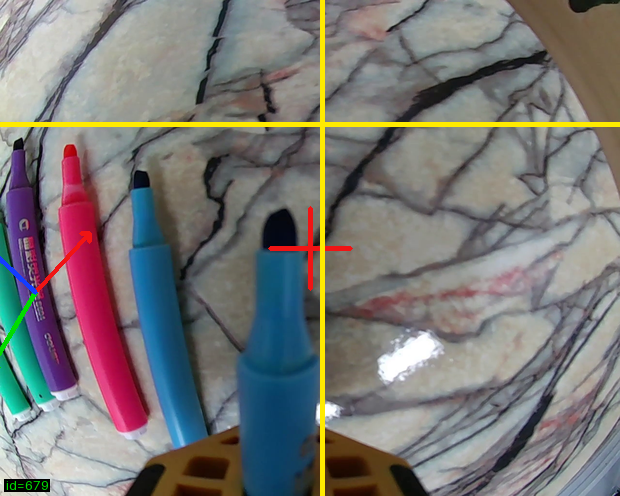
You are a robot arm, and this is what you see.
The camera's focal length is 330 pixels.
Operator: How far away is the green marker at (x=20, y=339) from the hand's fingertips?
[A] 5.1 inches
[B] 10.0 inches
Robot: [A]
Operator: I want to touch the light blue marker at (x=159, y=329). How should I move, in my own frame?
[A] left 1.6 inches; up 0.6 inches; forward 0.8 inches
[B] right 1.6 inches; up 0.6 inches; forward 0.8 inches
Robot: [A]
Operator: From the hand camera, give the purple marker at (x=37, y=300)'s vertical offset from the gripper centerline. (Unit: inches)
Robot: Up 0.6 inches
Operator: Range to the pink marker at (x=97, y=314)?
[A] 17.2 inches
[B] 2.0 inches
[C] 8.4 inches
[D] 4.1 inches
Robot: [D]
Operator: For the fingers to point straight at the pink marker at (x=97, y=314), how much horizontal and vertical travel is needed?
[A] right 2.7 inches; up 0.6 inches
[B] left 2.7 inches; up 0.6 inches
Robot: [B]
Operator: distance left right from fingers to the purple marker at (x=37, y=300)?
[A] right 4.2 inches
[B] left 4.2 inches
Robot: [B]
